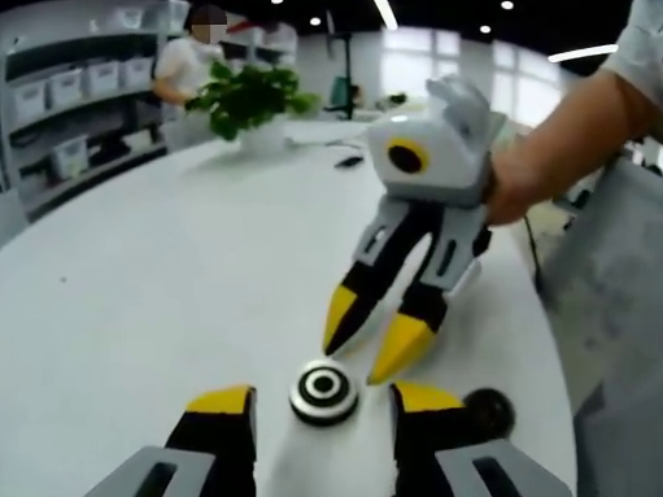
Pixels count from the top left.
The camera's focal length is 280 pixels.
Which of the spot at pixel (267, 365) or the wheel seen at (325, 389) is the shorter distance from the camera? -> wheel seen at (325, 389)
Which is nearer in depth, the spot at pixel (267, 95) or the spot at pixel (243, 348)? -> spot at pixel (243, 348)
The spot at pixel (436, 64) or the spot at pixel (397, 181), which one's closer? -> spot at pixel (397, 181)
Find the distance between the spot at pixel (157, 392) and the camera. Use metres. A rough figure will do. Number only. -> 0.15
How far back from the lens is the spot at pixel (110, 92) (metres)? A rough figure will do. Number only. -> 1.28
